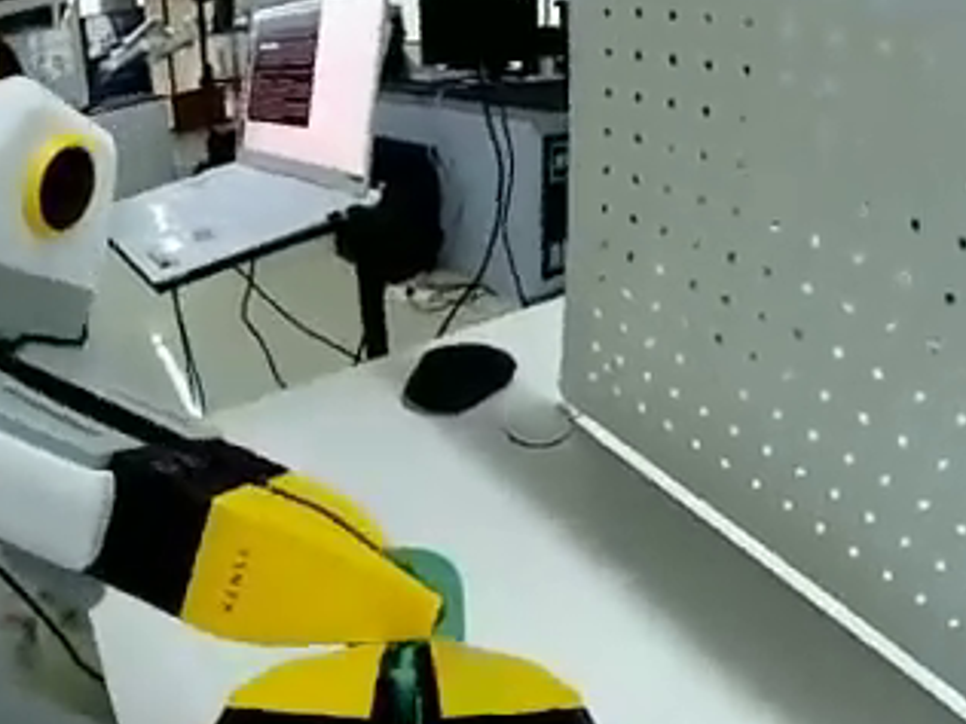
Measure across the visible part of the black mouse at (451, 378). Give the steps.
Real size ~ 8.7 cm
Endpoints: (408, 378), (508, 378)
Size in pixels = 508 - 408 = 100 px
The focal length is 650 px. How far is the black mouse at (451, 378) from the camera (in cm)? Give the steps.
Depth = focal length * real size / size in pixels = 650 * 8.7 / 100 = 56.5 cm
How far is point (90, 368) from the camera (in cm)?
16.8
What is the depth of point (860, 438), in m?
0.268
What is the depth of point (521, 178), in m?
2.310
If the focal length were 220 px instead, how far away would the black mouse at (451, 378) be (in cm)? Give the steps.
Depth = focal length * real size / size in pixels = 220 * 8.7 / 100 = 19.1 cm
